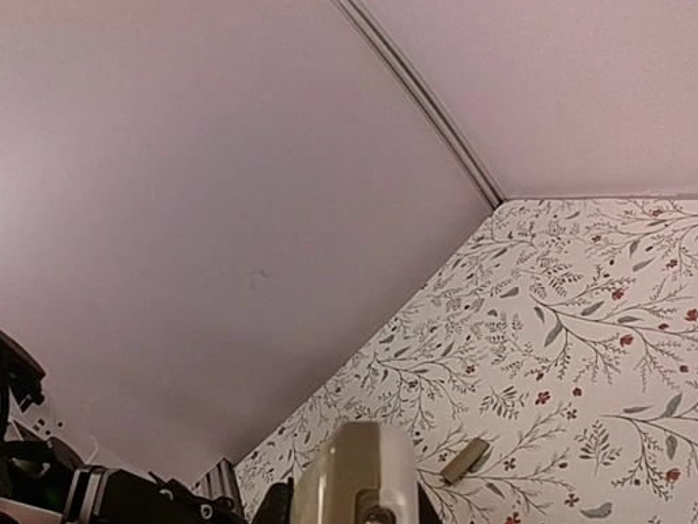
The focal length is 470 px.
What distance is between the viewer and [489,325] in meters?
0.597

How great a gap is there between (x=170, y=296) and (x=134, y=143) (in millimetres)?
259

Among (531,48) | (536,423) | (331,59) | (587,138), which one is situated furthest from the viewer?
(331,59)

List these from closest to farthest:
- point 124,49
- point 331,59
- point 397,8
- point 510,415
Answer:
point 510,415
point 124,49
point 397,8
point 331,59

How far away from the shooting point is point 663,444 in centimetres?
29.7

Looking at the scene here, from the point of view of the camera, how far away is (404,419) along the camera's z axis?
1.842 ft

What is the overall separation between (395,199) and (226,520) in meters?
0.736

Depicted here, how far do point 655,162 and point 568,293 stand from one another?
0.733 ft

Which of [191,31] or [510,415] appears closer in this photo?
[510,415]

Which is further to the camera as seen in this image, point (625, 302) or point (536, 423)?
point (625, 302)

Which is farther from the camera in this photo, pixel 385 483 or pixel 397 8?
pixel 397 8

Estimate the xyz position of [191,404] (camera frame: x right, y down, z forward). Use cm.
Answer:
(-27.4, 24.9, 75.1)

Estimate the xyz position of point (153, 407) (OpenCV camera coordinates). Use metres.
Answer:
(-0.338, 0.252, 0.728)

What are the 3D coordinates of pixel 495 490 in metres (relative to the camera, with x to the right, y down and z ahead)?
(0.138, 0.213, 0.383)

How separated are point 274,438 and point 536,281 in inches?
19.09

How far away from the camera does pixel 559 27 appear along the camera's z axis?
501mm

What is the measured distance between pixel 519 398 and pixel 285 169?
52.6 cm

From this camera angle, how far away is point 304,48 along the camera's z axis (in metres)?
0.768

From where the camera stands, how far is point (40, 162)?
2.064 ft

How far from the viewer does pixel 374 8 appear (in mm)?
758

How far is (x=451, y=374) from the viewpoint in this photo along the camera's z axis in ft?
1.877

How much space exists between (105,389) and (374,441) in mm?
775

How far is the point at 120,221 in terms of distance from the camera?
0.688 m
